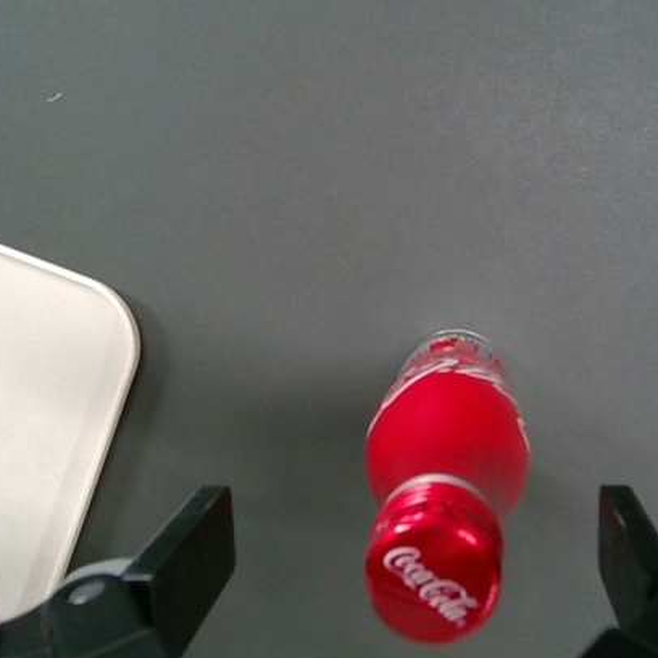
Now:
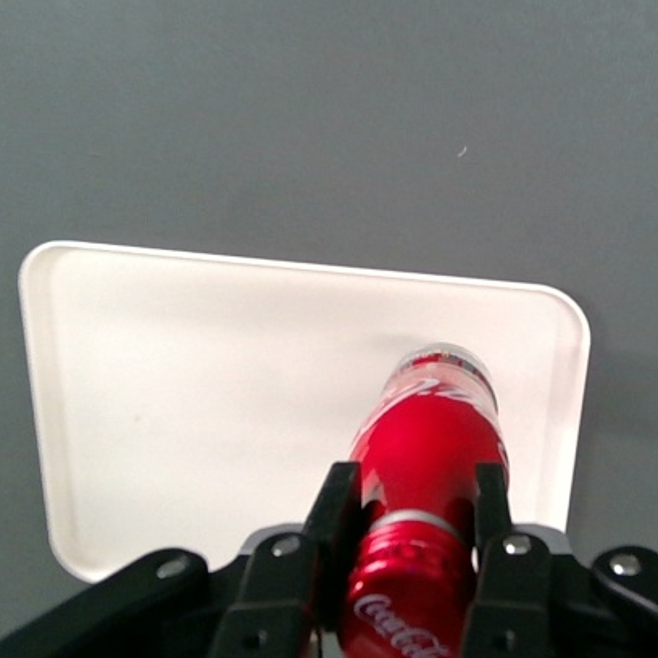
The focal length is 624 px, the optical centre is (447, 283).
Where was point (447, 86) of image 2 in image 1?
[52, 16]
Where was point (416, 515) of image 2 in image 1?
moved
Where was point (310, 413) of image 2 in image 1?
out of view
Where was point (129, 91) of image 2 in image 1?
out of view
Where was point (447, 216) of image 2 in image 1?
[11, 171]
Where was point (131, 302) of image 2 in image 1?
out of view
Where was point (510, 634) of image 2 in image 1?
on the gripper
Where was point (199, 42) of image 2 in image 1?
out of view
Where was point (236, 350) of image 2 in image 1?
out of view
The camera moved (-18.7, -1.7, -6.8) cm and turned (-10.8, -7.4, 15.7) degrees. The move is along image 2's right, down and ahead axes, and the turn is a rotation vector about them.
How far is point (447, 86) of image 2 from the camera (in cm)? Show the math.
Match in image 1: (52, 16)
Lens distortion: small
With the camera's turn undone = (52, 16) rotated by (10.8, 7.4, -15.7) degrees = (58, 5)
Parallax in x = 58 - 447 = -389 px
Pixels from centre = 58 - 447 = -389 px
Depth = (focal length * move right - pixels from centre * move ahead) / parallax = (624 * (-18.7) - (-389) * (-6.8)) / (-389) = (-11668.8 - 2645.2) / (-389) = -14314 / (-389) = 36.8 cm
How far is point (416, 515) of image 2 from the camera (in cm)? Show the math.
Match in image 1: it moved, so can't triangulate
Depth by eye ~ 13.2 cm
